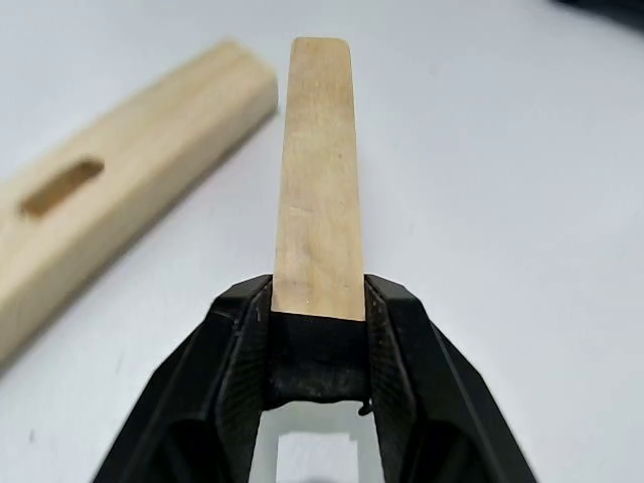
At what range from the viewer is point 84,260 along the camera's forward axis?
11.6 cm

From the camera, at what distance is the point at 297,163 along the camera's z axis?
11.5cm

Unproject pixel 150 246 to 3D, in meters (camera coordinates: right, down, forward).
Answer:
(-0.072, -0.006, 0.130)

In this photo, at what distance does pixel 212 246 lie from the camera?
5.26 inches

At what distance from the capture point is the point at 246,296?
3.01 inches

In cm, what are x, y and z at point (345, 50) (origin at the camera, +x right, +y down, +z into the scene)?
(1.2, -9.9, 14.4)

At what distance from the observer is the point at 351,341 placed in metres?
0.088

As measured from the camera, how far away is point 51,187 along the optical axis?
0.117 metres

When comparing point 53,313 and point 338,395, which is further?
point 53,313

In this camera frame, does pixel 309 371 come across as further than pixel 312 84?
No

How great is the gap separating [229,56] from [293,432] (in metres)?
0.188

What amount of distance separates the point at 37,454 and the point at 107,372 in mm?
28

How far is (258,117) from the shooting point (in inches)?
6.74

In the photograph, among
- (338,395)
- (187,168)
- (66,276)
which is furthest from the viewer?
(187,168)

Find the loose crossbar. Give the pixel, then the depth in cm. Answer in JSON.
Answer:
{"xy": [317, 171], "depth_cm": 11.4}

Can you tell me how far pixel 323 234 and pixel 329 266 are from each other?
0.012 m

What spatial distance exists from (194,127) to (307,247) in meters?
0.089

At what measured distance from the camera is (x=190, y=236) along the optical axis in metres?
0.135
